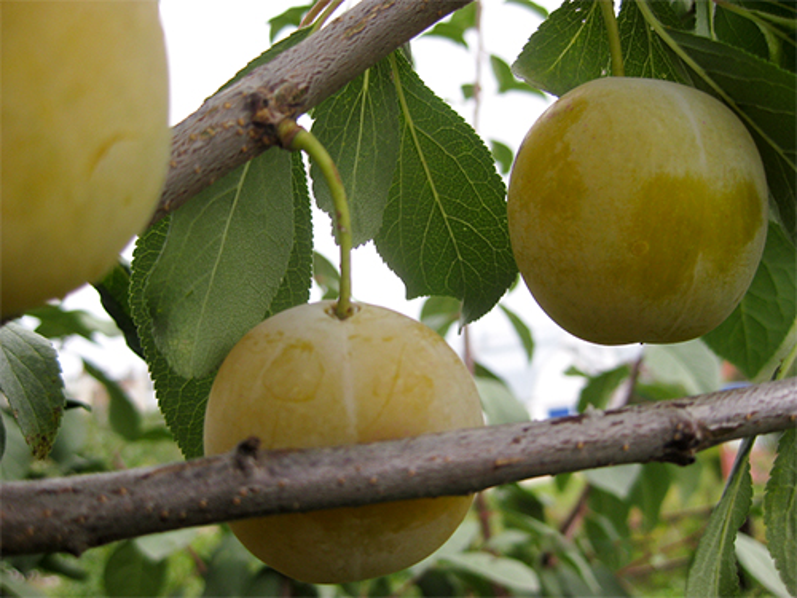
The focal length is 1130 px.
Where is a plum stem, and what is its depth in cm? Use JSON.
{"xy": [338, 201], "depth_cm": 16.6}
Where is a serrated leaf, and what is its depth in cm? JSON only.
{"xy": [198, 389], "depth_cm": 20.4}
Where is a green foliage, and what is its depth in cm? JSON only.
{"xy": [445, 204], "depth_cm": 23.4}
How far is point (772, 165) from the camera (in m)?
0.20
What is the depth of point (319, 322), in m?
0.17
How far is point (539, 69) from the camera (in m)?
0.23
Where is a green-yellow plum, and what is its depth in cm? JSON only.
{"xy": [341, 407], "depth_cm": 16.2}
